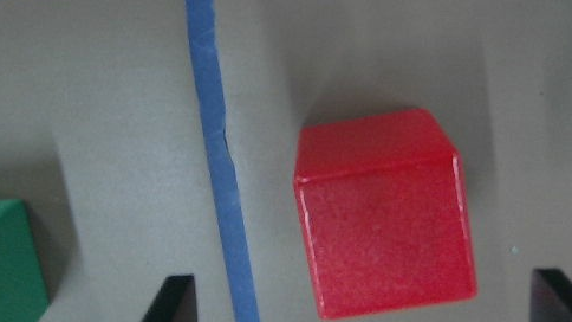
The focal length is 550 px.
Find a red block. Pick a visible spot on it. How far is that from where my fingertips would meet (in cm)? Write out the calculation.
Where the fingertips would meet: pixel (359, 283), depth ~ 16.0 cm
Red block: pixel (378, 185), depth ~ 16.0 cm
Forward = object depth - fingertip depth = 16.0 - 16.0 = 0.0 cm
Right of the fingertips ~ 0.6 cm
Down from the fingertips ~ -2.8 cm
Straight-line distance = sqrt(forward**2 + right**2 + down**2) = sqrt(0.0**2 + 0.6**2 + (-2.8)**2) = 2.9 cm
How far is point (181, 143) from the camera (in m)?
0.208
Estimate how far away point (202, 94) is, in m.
0.204
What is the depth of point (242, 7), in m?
0.197
